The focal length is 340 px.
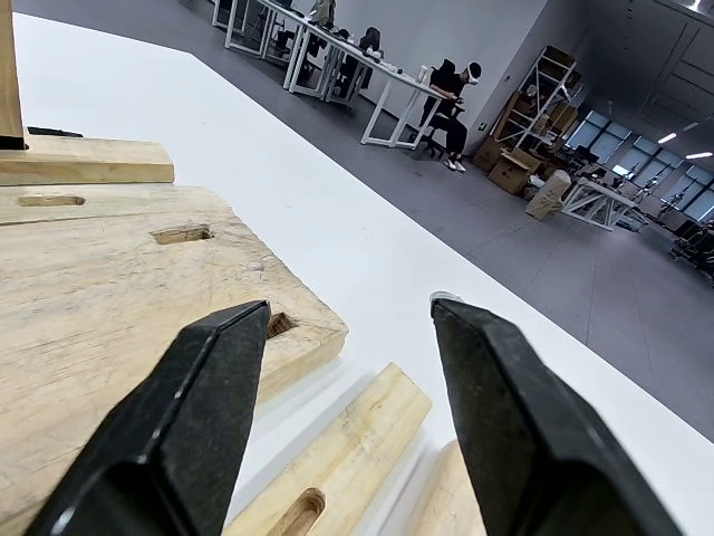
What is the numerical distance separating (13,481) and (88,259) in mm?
110

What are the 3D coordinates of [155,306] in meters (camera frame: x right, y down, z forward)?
(-0.099, 0.009, 0.170)

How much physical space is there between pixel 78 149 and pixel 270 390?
21.7 cm

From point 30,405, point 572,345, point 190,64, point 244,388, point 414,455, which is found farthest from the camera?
point 190,64

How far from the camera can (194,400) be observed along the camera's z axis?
6.0cm

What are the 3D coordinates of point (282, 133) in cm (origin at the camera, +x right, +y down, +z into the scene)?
(-10.9, -24.2, 52.6)

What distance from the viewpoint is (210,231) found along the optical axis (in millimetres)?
236

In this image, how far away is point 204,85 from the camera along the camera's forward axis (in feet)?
1.79

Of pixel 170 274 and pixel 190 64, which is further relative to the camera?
pixel 190 64

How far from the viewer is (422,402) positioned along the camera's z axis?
0.651 ft

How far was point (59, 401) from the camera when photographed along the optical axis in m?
0.12

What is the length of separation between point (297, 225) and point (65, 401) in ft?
0.81

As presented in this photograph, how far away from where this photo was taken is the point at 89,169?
23.1cm

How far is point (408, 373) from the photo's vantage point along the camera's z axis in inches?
9.69

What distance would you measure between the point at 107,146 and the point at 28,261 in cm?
13.2

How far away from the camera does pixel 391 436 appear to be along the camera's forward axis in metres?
0.17
